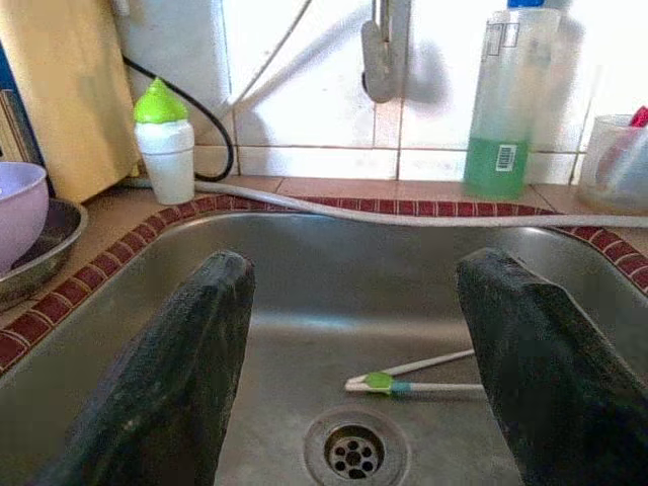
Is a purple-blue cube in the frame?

No

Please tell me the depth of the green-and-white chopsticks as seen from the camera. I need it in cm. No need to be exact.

40 cm

